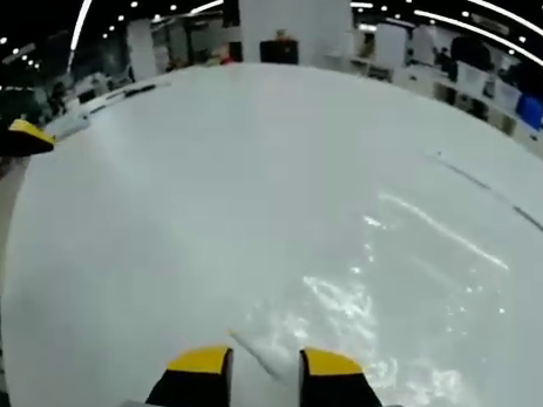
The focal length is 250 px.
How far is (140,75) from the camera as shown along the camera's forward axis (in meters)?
4.469

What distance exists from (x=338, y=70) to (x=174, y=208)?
9.325ft

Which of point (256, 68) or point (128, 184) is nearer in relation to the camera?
point (128, 184)

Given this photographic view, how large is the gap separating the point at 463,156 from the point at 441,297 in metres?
0.342

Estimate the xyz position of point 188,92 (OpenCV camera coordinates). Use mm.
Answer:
(-269, -376, 731)

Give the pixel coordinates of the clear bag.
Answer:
(355, 304)

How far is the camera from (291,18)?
80.89 inches

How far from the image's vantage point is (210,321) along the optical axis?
145 mm

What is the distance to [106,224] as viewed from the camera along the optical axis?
0.738 ft

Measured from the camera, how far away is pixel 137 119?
54.6 centimetres

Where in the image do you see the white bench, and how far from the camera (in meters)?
(238, 163), 0.309 meters

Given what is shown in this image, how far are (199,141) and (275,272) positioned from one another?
0.274 meters

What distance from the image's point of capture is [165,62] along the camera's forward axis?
4661 millimetres

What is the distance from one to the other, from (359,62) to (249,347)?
117.21 inches

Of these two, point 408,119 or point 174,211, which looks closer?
point 174,211

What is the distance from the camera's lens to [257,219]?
0.224 metres

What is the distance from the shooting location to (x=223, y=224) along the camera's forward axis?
0.219 meters

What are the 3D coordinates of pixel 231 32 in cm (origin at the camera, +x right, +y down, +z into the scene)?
(-74.8, -347.1, 407.1)

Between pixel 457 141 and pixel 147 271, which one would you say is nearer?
pixel 147 271
